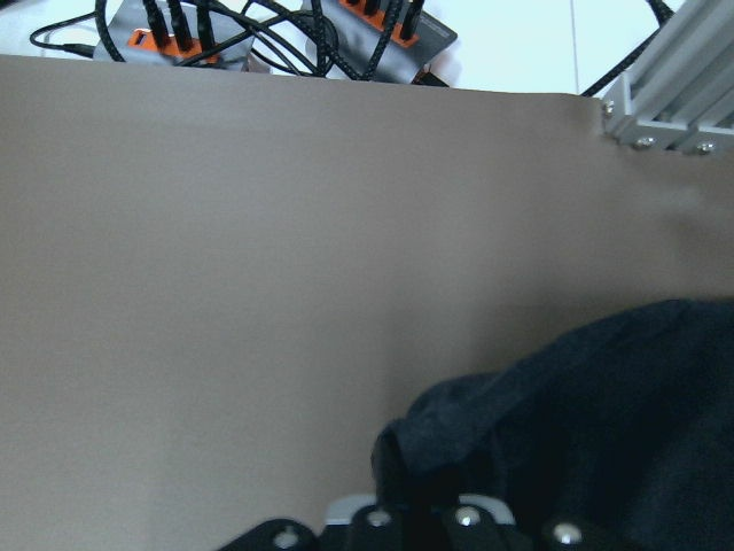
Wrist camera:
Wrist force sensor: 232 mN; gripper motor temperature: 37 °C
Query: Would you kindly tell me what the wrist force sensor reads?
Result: The wrist force sensor reads 232 mN.
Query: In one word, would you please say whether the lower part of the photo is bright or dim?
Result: Dim
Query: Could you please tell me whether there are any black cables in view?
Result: Yes, there are black cables in view.
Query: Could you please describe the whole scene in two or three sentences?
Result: A plain tan or brownish surface fills most of the view, with a dark bunched piece of fabric at the lower right, next to the gripper at the bottom edge. Along the top, black cables plug into grey devices with orange parts on a white surface, and a silvery metal frame piece sits in the upper right corner.
Query: distance between the spot at <82, 61> and the bunched clothes at pixel <574, 425>?
Result: 0.296 m.
Query: Given 0.54 m, is the spot at <69, 156> nearer the camera than that?
Result: Yes.
Query: Which of the bunched clothes at pixel <574, 425> and the spot at <82, 61> is at the greater distance from the camera?
Result: The spot at <82, 61>.
